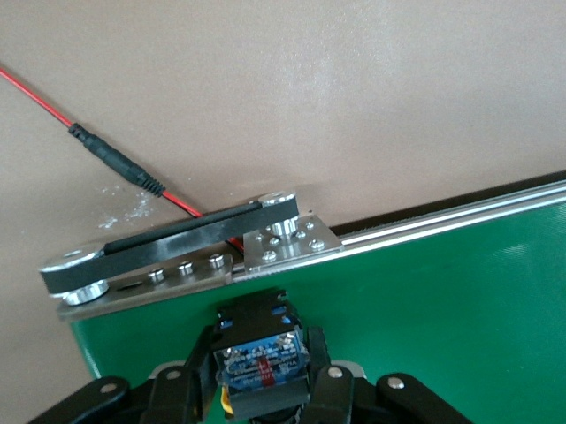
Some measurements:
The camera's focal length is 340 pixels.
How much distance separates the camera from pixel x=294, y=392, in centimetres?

13.2 cm.

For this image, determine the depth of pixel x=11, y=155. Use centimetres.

19.4 cm.

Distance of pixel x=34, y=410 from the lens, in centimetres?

23.4 cm.

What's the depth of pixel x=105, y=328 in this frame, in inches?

6.2 in.

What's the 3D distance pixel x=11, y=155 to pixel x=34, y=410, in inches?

6.8 in.

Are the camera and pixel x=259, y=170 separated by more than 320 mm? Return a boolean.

False

